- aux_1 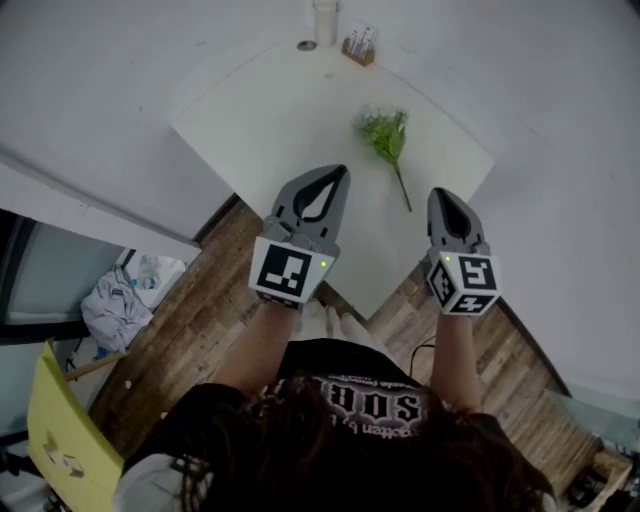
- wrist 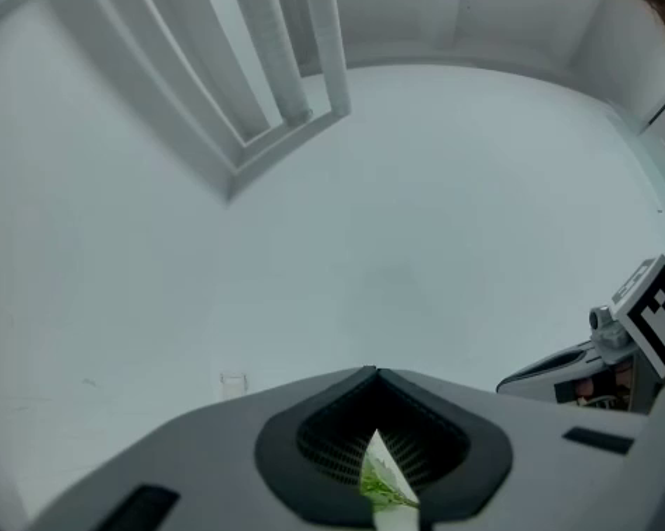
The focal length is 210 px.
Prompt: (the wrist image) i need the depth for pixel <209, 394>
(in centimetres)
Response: 62.3

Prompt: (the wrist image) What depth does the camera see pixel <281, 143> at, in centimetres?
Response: 91.6

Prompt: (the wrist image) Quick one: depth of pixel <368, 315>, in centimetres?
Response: 58.2

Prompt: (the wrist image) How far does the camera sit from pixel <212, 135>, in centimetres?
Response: 77.0

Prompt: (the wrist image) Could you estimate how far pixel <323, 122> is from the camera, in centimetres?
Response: 90.1

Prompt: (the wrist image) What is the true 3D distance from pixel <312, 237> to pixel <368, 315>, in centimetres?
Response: 31.7

